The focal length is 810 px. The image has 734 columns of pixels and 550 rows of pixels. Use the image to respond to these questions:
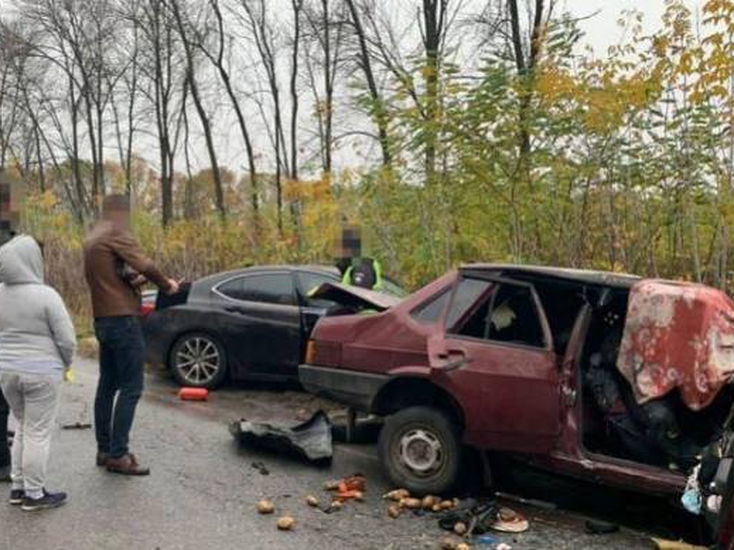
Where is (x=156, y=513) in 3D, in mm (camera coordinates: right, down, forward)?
(-1285, 1457, 4901)

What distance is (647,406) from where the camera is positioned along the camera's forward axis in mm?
4804

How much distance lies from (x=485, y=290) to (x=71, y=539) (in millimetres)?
2986

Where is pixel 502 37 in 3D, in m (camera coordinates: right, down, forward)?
(3.22, -5.63, 19.23)

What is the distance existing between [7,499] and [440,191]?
6928 millimetres

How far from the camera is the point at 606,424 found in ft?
16.7

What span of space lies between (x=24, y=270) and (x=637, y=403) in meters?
3.74

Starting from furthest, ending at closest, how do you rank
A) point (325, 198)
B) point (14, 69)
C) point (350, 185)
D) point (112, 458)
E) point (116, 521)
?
point (14, 69)
point (325, 198)
point (350, 185)
point (112, 458)
point (116, 521)

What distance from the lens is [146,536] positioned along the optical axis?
454cm

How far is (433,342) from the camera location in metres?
5.45

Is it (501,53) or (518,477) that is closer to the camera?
(518,477)

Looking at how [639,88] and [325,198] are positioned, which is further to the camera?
[325,198]

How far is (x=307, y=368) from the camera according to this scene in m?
6.05

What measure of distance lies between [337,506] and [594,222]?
19.0 feet

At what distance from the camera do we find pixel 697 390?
4581mm

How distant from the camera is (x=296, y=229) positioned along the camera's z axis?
17800mm

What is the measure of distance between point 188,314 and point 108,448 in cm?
327

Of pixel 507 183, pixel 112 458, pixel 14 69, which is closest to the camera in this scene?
pixel 112 458

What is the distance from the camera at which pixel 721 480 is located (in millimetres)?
3983

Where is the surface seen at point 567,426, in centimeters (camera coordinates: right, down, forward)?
(123, 93, 497)

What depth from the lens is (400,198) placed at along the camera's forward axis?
11324 mm

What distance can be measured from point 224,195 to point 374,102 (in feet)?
74.1
